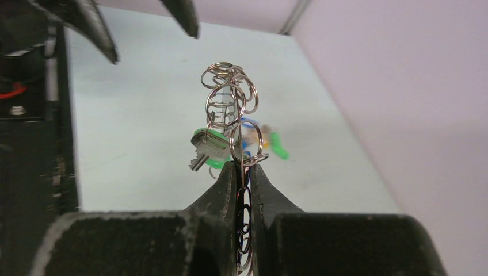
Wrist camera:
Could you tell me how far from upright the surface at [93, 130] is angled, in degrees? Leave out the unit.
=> 90
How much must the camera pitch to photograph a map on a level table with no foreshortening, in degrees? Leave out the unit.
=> 41
